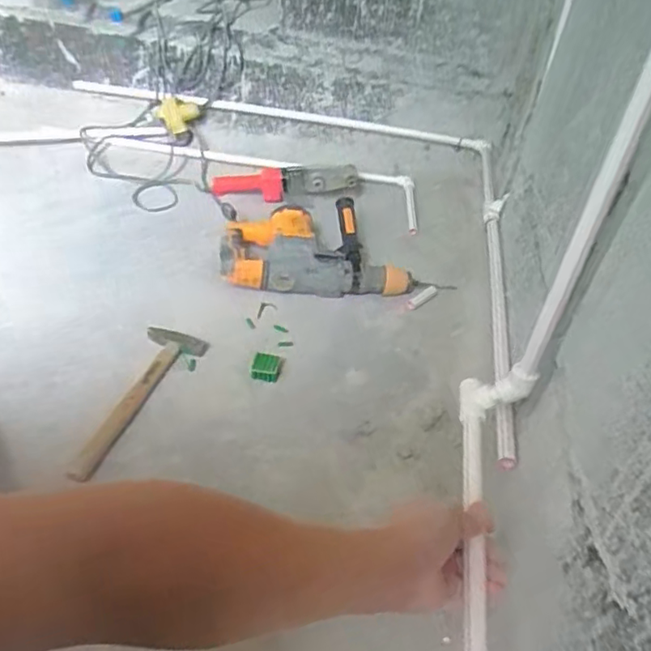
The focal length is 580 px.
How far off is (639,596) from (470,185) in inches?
52.87

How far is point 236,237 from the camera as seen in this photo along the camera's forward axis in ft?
3.732

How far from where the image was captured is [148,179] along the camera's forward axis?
1.390m

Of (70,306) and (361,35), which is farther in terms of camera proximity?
(361,35)

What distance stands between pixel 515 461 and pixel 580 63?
1.735 ft

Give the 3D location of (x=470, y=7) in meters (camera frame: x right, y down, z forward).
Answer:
(0.335, -0.736, 1.337)

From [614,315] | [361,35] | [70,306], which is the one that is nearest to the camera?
[614,315]

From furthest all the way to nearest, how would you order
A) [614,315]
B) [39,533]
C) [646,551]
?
[614,315] → [646,551] → [39,533]

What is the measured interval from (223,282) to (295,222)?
21.8 cm

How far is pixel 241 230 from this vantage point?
1.150 metres

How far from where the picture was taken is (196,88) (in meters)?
1.531

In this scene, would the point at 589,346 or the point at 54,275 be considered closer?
the point at 589,346

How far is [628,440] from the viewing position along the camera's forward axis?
0.387 meters

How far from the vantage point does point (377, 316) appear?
1.092 meters

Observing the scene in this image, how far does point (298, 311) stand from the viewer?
1064 mm

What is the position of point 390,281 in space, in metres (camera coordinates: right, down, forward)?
(0.127, -0.086, 1.126)

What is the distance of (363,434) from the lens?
85.9 cm

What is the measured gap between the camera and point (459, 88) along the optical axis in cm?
144.8

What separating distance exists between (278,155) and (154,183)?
36.4cm

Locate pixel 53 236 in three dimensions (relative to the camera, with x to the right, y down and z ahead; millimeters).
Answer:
(-565, -184, 1201)

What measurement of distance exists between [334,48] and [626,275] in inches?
46.92

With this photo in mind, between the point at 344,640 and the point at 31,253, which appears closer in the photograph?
the point at 344,640

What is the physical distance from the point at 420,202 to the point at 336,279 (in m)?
0.601
